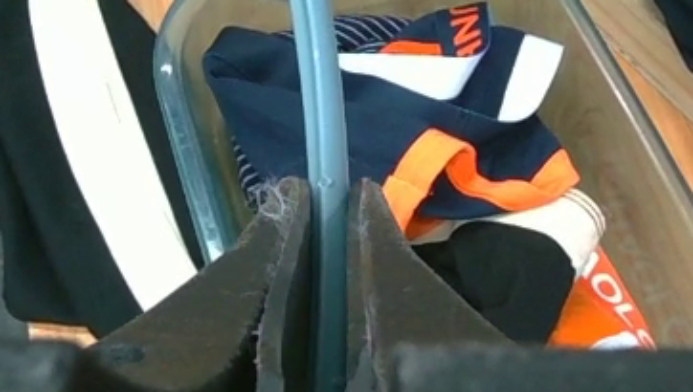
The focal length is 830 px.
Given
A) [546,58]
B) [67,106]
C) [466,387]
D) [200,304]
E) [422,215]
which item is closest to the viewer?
[466,387]

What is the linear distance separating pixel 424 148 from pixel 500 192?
4.5 cm

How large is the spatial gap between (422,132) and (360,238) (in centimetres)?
29.7

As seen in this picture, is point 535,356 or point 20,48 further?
point 20,48

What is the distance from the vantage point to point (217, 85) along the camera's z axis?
0.430 m

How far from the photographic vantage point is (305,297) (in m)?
0.108

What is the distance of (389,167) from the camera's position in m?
0.403

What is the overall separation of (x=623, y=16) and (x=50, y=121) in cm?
37.1

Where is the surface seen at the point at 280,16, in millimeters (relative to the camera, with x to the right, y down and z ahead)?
(-41, -112, 505)

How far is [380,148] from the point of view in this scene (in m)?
0.404

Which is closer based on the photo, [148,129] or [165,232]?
[165,232]

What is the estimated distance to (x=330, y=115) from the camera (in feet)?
0.467

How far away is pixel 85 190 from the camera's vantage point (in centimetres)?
47.6

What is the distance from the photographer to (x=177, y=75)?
43.8 cm

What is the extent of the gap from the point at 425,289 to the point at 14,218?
0.422m

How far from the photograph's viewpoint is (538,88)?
17.16 inches

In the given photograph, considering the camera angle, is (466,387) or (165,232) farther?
(165,232)

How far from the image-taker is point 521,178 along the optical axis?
0.419 m

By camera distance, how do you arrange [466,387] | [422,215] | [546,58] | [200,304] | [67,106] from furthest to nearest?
[67,106] → [546,58] → [422,215] → [200,304] → [466,387]

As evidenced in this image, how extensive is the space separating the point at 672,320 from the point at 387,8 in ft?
0.850

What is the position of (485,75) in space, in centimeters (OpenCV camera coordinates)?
(7.5, -6.5, 43.8)

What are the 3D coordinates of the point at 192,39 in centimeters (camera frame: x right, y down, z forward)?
(-8.6, -8.8, 45.4)

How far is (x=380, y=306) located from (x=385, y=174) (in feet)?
1.035
